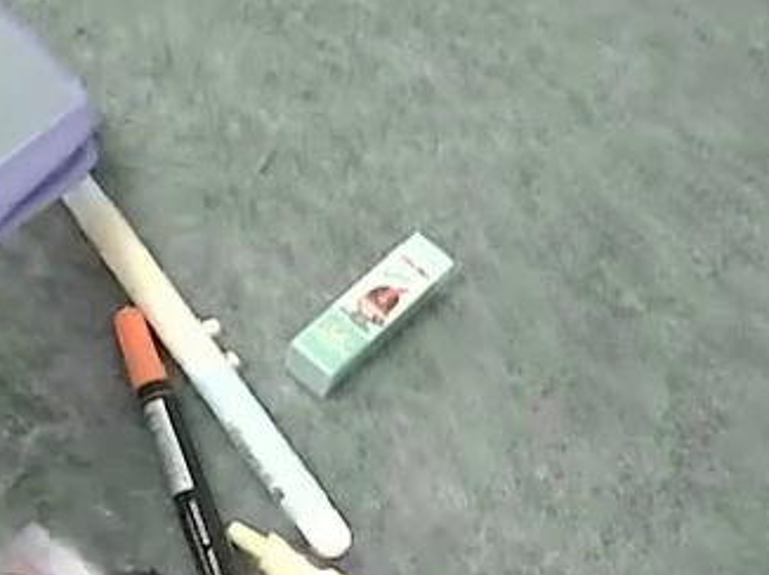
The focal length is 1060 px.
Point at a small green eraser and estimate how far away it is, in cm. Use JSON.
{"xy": [376, 305], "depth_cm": 32.4}
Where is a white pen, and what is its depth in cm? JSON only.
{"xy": [225, 392], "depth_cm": 31.1}
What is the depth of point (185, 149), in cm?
35.8
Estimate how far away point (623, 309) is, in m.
0.354
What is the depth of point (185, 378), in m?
0.320
